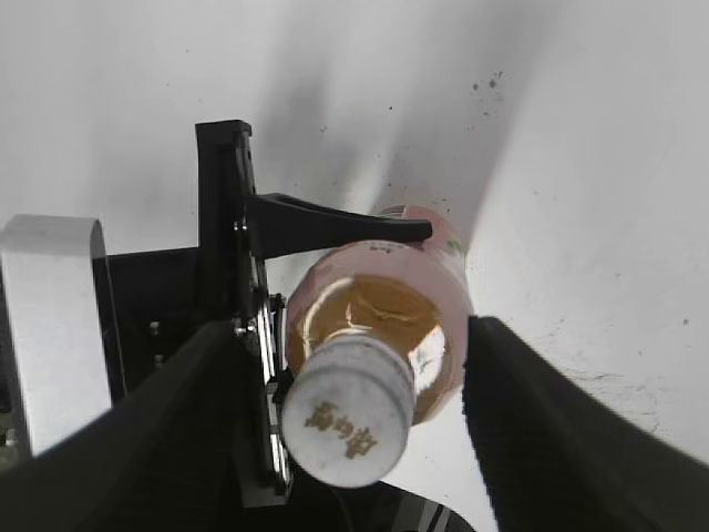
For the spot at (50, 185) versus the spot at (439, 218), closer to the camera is the spot at (439, 218).
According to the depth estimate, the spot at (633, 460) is 6.9 cm from the camera.
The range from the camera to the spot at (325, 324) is 14.8 cm.
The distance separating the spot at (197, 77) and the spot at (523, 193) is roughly 21.0 cm.
